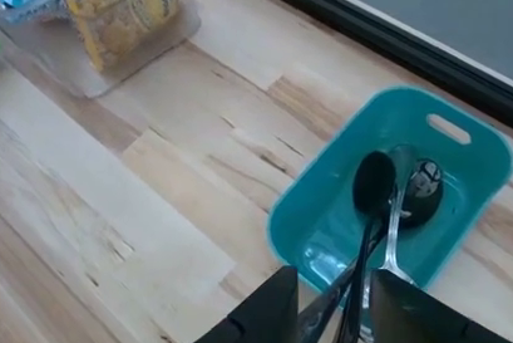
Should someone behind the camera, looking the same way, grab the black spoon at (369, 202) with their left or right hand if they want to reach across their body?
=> left
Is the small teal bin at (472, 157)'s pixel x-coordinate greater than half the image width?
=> yes
